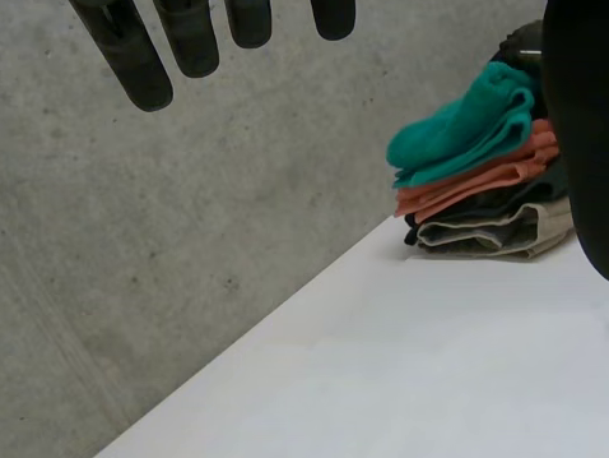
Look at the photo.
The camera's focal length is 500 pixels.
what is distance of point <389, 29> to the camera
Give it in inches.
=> 39.1 in
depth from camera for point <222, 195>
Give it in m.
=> 0.744 m
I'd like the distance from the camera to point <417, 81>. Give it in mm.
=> 1033 mm
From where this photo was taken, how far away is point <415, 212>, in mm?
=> 628 mm
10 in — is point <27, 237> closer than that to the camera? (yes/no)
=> No
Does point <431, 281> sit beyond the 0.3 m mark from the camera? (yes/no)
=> Yes
